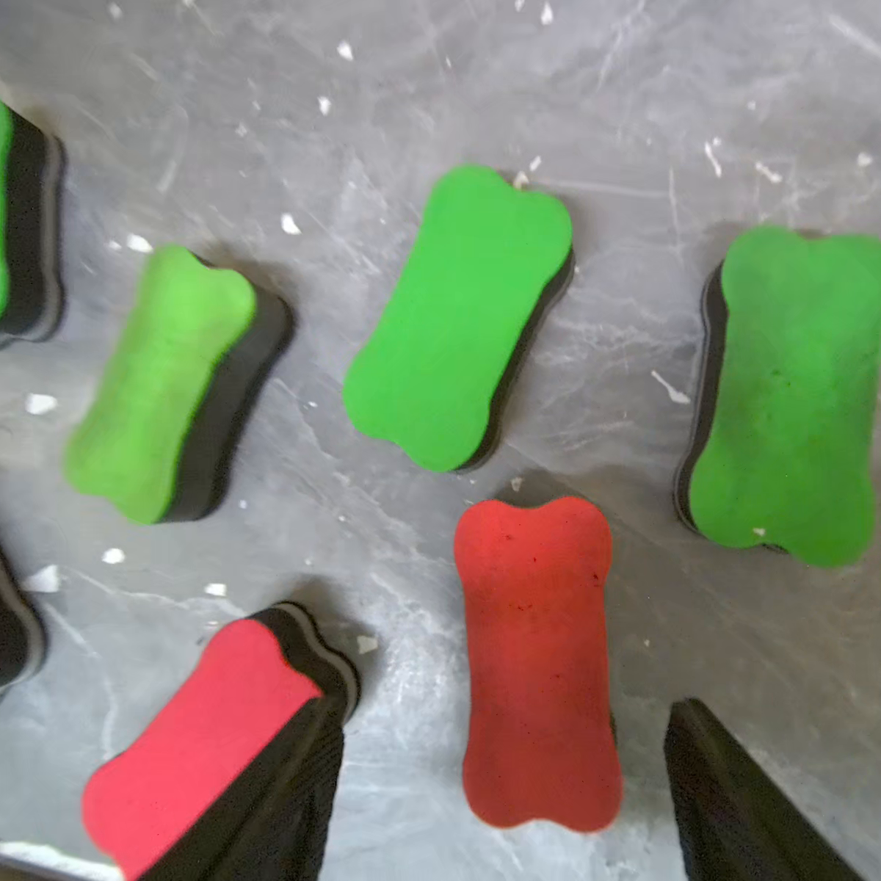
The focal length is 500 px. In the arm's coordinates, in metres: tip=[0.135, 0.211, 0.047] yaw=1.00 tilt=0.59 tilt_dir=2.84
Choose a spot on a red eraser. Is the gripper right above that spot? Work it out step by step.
Red eraser: at (531, 558)
Where the gripper would land: (513, 684)
Error right in the image ~ 0.005 m
Error up in the image ~ 0.028 m
Image right, in the arm's axes = (cos(yaw), sin(yaw)) = (cos(1.00), sin(1.00)) = (0.540, 0.841)
Image up, in the arm's axes = (-sin(yaw), cos(yaw)) = (-0.841, 0.540)
Move = error right * image right + error up * image up = 0.005 * (0.540, 0.841) + 0.028 * (-0.841, 0.540) = (-0.021, 0.019) m
New position = tip + move = (0.135, 0.211) + (-0.021, 0.019) = (0.114, 0.230) m
Distance to move = sqrt((-0.021)**2 + 0.019**2) = 0.028 m
Lined up (within 0.02 m)? 0.028 >= 0.02, so no
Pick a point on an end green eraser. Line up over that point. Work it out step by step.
End green eraser: at (208, 332)
Where the gripper would land: (513, 684)
Error right in the image ~ -0.083 m
Error up in the image ~ 0.082 m
Image right, in the arm's axes = (cos(yaw), sin(yaw)) = (cos(1.00), sin(1.00)) = (0.540, 0.841)
Image up, in the arm's axes = (-sin(yaw), cos(yaw)) = (-0.841, 0.540)
Move = error right * image right + error up * image up = -0.083 * (0.540, 0.841) + 0.082 * (-0.841, 0.540) = (-0.114, -0.026) m
New position = tip + move = (0.135, 0.211) + (-0.114, -0.026) = (0.021, 0.185) m
Distance to move = sqrt((-0.114)**2 + (-0.026)**2) = 0.117 m
Already lined up (within 0.02 m)? 0.117 >= 0.02, so no
